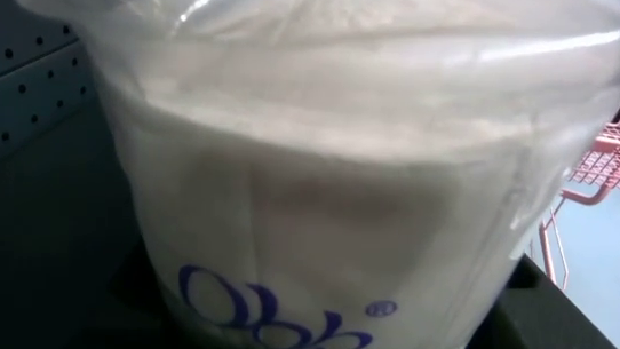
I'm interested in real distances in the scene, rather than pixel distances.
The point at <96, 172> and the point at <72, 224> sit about 4.8 cm from each other.
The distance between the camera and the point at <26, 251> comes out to 20.7 cm.
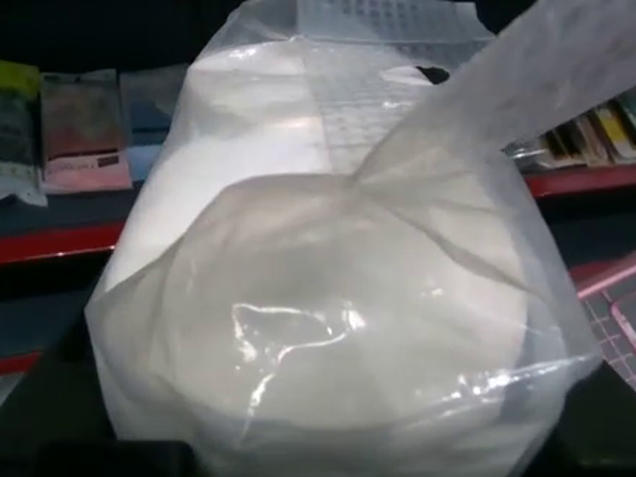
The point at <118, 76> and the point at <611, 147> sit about 81.5 cm from each other.
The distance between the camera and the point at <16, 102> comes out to 63.3 cm.
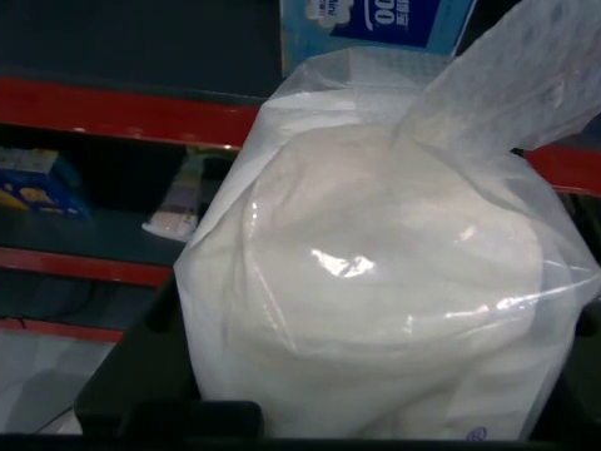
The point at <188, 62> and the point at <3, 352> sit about 111.2 cm from each other.
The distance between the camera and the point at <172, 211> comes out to 73.4 cm.
